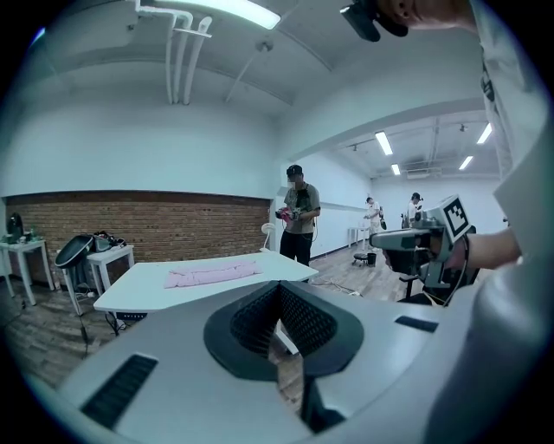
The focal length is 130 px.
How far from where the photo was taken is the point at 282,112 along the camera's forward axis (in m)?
2.14

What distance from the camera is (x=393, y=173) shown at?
4456 mm

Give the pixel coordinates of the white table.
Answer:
(139, 293)

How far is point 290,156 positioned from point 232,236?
5.423ft

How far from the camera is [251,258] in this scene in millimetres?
1020

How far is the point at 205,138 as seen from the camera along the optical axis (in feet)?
5.19

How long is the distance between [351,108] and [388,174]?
5312 millimetres

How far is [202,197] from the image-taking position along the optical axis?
1728 millimetres

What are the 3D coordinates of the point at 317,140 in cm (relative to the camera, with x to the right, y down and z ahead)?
(55.8, -111.9, 165.6)

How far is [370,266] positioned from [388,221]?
3695 mm

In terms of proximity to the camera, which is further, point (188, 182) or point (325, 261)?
point (325, 261)

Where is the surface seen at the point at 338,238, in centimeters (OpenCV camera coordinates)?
(193.7, 64.2, 398.2)

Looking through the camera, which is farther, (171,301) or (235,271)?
(235,271)

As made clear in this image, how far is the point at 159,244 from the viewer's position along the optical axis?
1.38 m

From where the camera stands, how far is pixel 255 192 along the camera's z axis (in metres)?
2.12

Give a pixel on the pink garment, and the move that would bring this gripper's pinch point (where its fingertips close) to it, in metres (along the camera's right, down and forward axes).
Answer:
[215, 274], offset (-0.368, 0.266, 0.569)

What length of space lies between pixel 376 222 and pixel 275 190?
3474 mm

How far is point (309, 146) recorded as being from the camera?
1.77 meters

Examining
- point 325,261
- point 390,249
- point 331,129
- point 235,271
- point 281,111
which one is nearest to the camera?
point 390,249
